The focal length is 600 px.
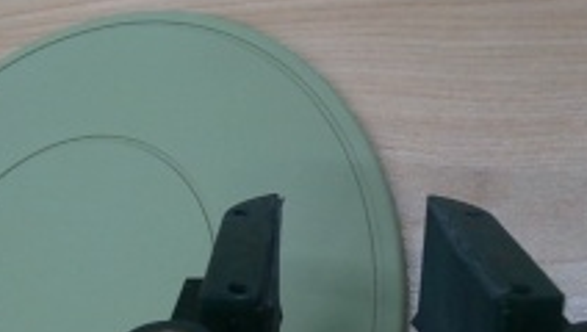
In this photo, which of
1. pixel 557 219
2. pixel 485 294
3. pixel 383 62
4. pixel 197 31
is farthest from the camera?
pixel 197 31

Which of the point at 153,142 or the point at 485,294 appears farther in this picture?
the point at 153,142

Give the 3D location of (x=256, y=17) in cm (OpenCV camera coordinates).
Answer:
(-1.0, -3.9, 16.3)

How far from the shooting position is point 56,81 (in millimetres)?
171

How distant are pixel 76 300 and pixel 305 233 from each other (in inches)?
2.23

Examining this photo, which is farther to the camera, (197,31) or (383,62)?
(197,31)

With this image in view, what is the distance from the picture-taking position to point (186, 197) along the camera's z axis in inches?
5.68

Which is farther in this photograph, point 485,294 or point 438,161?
point 438,161

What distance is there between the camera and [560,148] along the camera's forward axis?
123mm

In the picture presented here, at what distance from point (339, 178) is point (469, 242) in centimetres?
5.5

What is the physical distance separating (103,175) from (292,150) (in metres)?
0.049

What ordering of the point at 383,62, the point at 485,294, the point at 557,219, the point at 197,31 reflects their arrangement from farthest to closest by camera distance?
the point at 197,31
the point at 383,62
the point at 557,219
the point at 485,294

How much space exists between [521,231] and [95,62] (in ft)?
0.396

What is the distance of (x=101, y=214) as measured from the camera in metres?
0.148

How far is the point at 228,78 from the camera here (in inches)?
6.16

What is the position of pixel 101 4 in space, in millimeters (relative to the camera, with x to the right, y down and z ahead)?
(-57, -48, 184)

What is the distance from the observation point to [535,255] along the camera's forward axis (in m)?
0.116

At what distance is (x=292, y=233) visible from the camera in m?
0.132

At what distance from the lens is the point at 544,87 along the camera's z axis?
0.129 m

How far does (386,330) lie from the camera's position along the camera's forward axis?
0.381 feet

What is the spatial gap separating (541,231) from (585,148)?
0.78 inches

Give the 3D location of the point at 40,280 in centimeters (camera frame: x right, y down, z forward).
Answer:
(-6.1, 2.8, 14.5)

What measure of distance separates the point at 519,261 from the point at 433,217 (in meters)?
0.018
